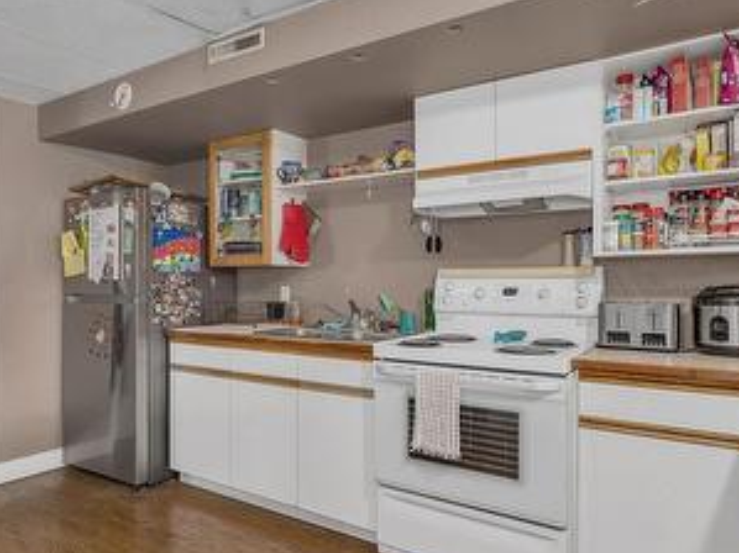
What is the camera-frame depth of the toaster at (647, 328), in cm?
231.6
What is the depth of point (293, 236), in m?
3.47
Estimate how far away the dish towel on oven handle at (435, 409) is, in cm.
226.8
